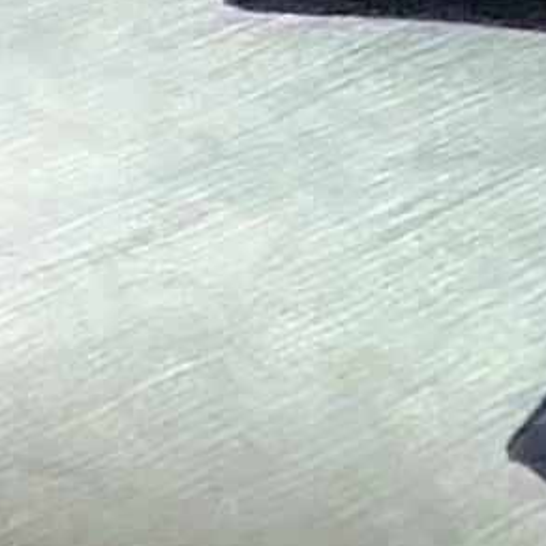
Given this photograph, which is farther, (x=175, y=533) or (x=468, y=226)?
(x=468, y=226)

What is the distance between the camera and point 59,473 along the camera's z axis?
1.458ft

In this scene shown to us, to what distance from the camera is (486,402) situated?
470 mm

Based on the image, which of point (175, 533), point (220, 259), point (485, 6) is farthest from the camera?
point (485, 6)

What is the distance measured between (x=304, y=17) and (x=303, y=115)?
0.06m

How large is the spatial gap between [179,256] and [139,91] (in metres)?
0.09

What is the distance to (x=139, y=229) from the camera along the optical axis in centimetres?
48.7

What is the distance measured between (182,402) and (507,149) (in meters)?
0.19

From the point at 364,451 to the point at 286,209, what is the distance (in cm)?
11.0

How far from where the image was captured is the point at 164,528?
17.39 inches

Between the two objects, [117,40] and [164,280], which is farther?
[117,40]

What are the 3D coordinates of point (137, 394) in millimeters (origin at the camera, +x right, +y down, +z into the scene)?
(-54, 49, 459)

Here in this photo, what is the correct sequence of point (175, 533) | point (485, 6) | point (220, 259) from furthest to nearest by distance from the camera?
point (485, 6)
point (220, 259)
point (175, 533)

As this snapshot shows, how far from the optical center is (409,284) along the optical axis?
1.605ft

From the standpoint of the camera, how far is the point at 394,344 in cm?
47.9

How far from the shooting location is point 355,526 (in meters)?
0.45

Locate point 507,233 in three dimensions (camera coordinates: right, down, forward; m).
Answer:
(0.102, -0.017, 0.500)

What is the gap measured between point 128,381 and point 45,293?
5.2cm

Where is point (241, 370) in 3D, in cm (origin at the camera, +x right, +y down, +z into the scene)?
(-1.3, 4.0, 46.8)

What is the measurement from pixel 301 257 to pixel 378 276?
0.03 meters

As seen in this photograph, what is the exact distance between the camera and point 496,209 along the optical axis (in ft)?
1.66

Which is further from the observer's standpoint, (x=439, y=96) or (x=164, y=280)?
(x=439, y=96)

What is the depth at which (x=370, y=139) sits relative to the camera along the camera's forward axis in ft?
1.70
